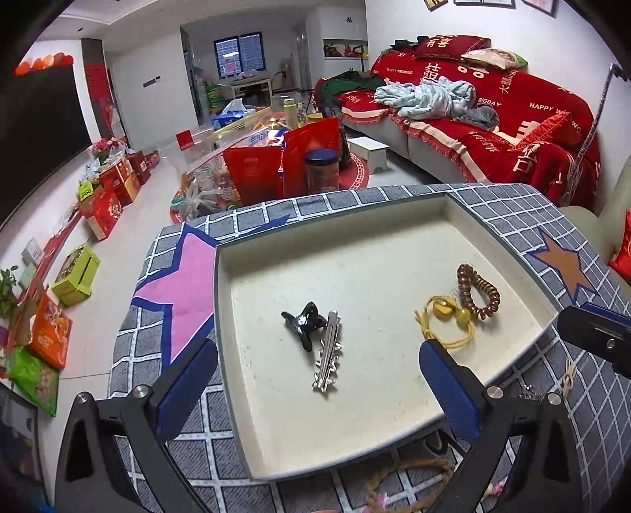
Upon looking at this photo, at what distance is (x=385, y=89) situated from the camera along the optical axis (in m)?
1.29

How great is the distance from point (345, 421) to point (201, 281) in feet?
0.66

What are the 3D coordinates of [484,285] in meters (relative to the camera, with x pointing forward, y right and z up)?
(0.197, 0.162, -0.014)

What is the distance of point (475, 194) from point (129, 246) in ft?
5.92

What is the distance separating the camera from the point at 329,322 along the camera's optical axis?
0.617 ft

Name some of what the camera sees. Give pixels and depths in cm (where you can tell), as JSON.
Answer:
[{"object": "pink star", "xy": [178, 284], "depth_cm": 24.6}, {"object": "jar", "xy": [322, 170], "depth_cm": 60.6}, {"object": "brown coil hair tie", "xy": [477, 292]}, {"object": "red sofa", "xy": [516, 108]}, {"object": "cream tray", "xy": [394, 245], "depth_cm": 26.1}, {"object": "silver hair clip", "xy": [329, 351], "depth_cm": 17.9}]

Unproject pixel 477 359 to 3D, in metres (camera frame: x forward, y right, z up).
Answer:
(0.162, 0.133, -0.074)

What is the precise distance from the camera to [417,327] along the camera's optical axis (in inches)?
7.49

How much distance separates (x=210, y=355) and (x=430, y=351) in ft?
0.32

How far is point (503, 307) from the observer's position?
0.19 m

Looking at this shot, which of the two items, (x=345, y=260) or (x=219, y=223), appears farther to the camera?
(x=219, y=223)

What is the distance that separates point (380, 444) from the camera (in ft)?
0.35

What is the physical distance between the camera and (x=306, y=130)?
593mm

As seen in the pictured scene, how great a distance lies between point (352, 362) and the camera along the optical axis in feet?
0.58

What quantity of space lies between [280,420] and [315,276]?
0.451 ft

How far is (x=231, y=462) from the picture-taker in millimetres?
126

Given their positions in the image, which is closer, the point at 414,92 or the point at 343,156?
the point at 343,156

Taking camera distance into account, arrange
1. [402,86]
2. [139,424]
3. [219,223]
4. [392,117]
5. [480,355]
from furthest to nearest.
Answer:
1. [402,86]
2. [392,117]
3. [219,223]
4. [480,355]
5. [139,424]
